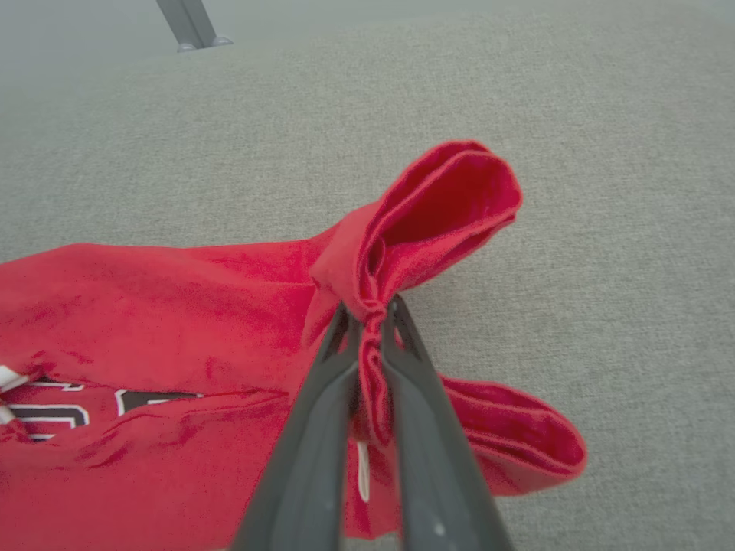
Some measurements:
- How far into the scene is the garment located at 174,306, counting from the camera? (Unit: centimetres)
- ~19.4 cm
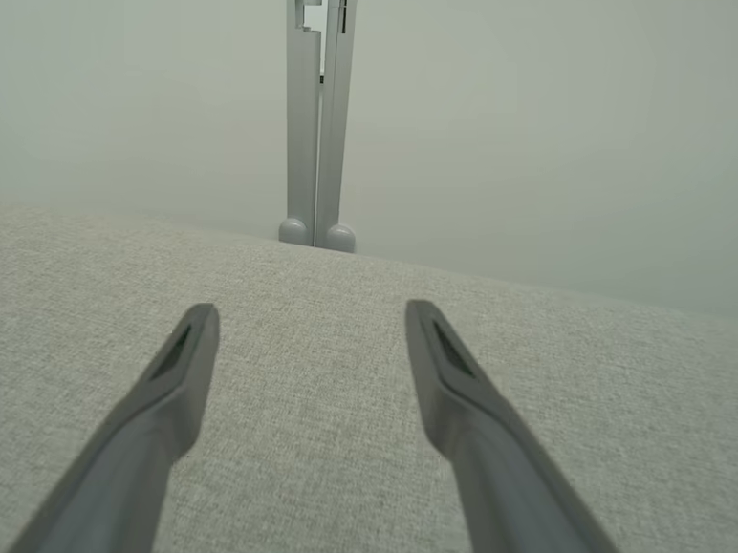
- How far into the scene is the grey post located at 319,89, counting from the camera? (Unit: centimetres)
- ~53.8 cm
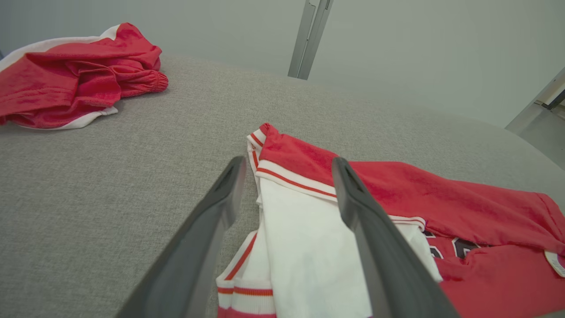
- How far into the scene is the spot at 349,308, counting from the camera? (Unit: centimetres)
- ~13.6 cm
